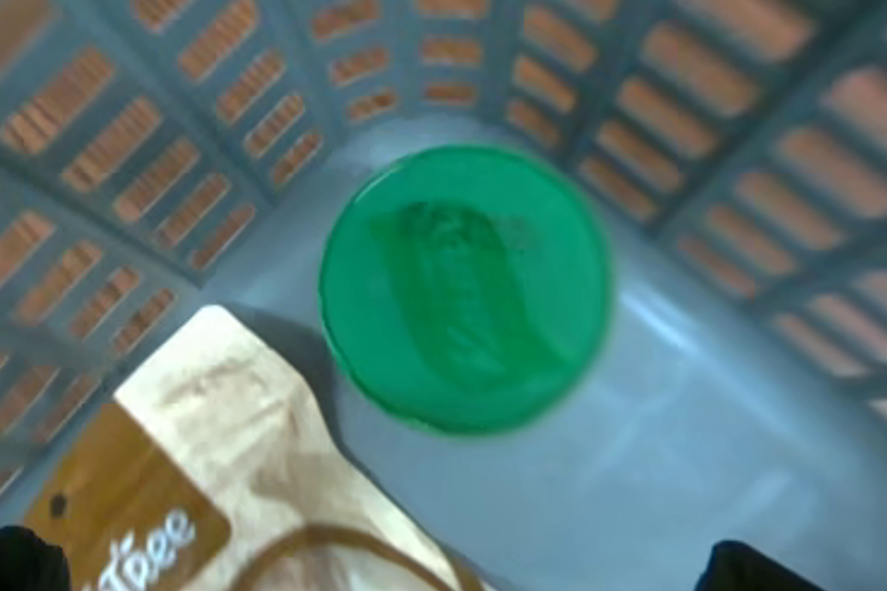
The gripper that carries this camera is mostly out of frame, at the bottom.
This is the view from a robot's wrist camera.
The off-center distance of the round green lid at <462, 287> from the gripper centerline is 0.8 inches right.
